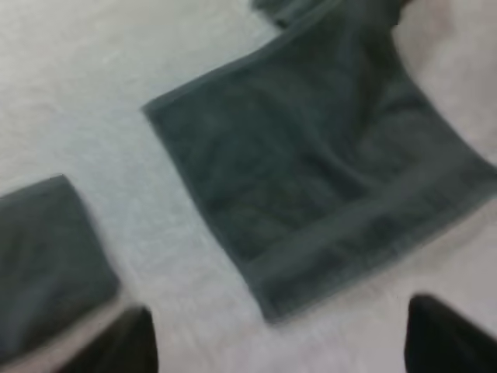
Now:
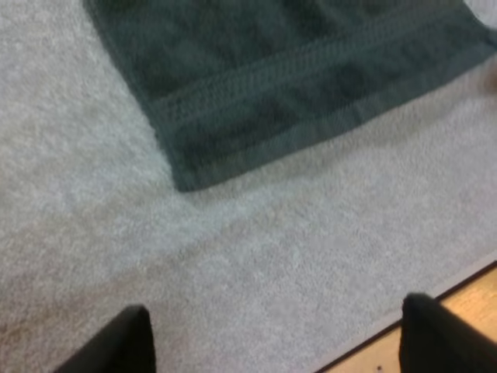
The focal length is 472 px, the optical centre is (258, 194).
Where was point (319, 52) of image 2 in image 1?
[359, 209]
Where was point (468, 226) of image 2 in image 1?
out of view
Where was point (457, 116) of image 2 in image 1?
[480, 241]
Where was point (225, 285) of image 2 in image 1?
out of view
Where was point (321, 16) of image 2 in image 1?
[357, 183]
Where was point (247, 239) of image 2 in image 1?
[322, 358]
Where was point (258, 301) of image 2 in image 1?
out of view
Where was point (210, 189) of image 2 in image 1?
[290, 322]
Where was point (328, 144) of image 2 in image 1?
[376, 276]
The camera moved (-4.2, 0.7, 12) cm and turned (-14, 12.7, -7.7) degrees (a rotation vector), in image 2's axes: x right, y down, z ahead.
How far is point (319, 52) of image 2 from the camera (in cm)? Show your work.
Match in image 1: (359, 209)
Lens distortion: small
With the camera's turn undone = (359, 209) rotated by (14, -12.7, 7.7) degrees = (259, 99)
Disparity in x = 259 - 319 = -60 px
Pixels from centre = 259 - 258 = 1 px
Depth = (focal length · move right - pixels from centre · move ahead) / disparity = (472 · (-4.2) - 1 · 12) / (-60) = (-1982.4 - 12) / (-60) = -1994.4 / (-60) = 33.2 cm
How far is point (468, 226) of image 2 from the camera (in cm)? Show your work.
Match in image 1: out of view, so can't triangulate
Depth ≈ 32.5 cm
